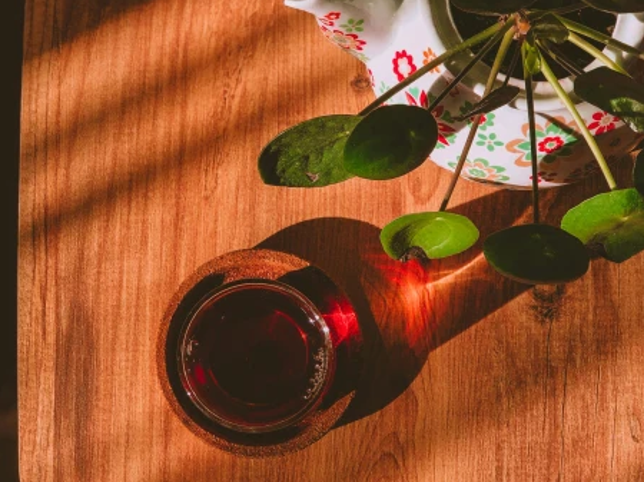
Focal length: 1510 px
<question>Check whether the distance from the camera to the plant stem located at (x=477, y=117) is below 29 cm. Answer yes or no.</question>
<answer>No.</answer>
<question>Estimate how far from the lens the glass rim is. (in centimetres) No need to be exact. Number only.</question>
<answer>62</answer>
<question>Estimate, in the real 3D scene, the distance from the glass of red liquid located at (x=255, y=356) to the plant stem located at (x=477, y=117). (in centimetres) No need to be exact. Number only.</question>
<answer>17</answer>
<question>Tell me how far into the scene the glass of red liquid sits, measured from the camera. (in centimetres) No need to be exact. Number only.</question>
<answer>63</answer>
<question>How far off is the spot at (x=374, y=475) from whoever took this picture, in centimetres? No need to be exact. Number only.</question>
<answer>62</answer>
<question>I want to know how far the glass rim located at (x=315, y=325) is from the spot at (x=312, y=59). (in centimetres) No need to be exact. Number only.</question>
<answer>11</answer>
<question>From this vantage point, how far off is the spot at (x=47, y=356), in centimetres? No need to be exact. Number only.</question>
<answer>63</answer>
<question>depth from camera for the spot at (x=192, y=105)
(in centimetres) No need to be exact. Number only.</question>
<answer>65</answer>
